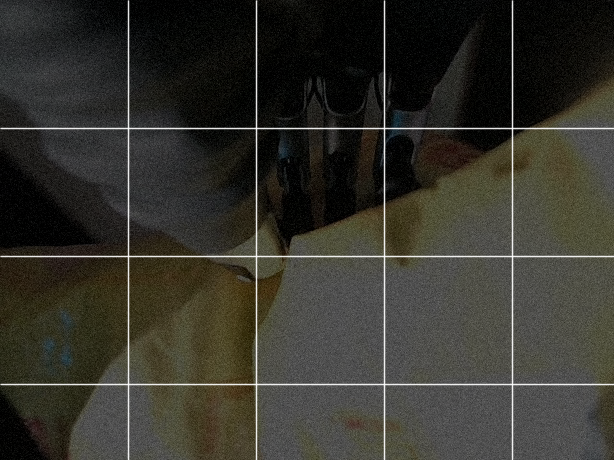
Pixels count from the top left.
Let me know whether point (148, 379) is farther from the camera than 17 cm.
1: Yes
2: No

2

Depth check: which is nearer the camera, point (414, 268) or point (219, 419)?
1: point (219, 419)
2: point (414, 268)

2

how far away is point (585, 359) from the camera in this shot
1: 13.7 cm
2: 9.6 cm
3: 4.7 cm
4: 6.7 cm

4

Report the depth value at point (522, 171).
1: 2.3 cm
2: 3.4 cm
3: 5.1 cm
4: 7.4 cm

4

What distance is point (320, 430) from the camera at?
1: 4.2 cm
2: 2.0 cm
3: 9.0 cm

3

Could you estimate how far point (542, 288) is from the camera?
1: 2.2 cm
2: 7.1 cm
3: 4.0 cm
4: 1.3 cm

2

